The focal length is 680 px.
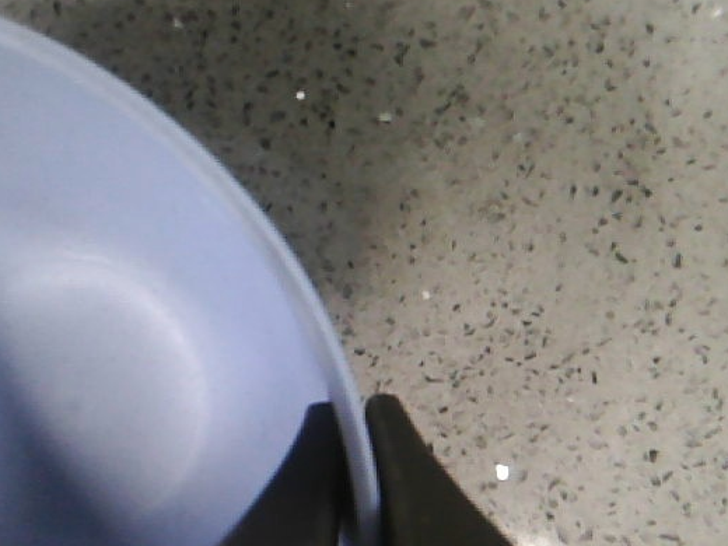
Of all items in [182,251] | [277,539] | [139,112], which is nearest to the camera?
[277,539]

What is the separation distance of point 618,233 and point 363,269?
0.06m

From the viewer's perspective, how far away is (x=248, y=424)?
13.7 centimetres

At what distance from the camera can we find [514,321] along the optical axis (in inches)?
6.43

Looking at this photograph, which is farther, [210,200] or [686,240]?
[686,240]

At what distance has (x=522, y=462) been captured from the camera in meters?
0.17

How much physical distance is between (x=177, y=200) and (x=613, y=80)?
0.10 metres

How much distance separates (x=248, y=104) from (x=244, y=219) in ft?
0.19

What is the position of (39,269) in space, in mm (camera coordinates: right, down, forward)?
(-67, -1, 142)

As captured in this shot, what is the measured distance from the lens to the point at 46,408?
145 mm

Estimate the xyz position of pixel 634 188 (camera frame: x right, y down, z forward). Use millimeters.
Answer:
(63, -20, 160)

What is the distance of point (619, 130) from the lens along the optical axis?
0.16 metres

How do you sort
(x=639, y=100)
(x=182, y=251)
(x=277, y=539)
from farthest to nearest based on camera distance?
1. (x=639, y=100)
2. (x=182, y=251)
3. (x=277, y=539)

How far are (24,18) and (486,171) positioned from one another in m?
0.11

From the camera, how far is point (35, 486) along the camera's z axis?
0.480 feet

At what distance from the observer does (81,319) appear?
144 millimetres

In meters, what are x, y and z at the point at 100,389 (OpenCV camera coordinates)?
(-0.056, 0.025, 0.145)

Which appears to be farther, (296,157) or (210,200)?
(296,157)

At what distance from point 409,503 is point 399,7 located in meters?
0.12

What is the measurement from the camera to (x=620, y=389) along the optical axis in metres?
0.16

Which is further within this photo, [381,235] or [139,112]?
[381,235]

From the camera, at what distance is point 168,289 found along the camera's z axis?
0.14 meters

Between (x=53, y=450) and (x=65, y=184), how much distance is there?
0.06 meters
